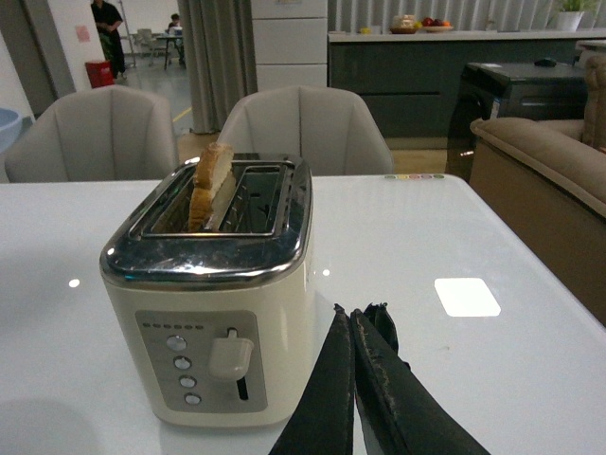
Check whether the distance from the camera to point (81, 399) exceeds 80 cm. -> no
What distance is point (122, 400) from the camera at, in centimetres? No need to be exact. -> 38 cm
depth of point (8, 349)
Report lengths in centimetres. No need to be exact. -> 44 cm
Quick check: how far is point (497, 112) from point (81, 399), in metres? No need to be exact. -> 1.93 m
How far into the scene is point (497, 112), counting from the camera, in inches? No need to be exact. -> 69 in
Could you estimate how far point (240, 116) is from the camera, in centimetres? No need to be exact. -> 99 cm
